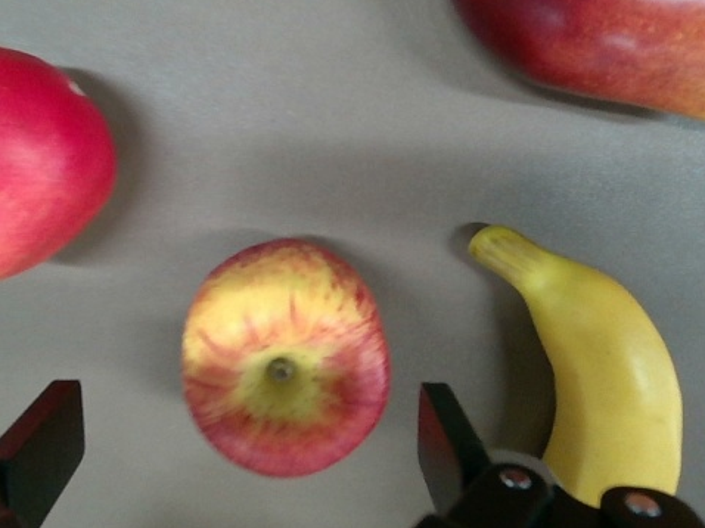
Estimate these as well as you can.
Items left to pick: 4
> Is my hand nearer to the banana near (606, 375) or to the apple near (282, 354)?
apple
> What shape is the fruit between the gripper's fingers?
Roughly round
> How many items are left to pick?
There are 4 items left to pick.
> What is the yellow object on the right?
It is a banana.
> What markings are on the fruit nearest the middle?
Red streaks over yellow
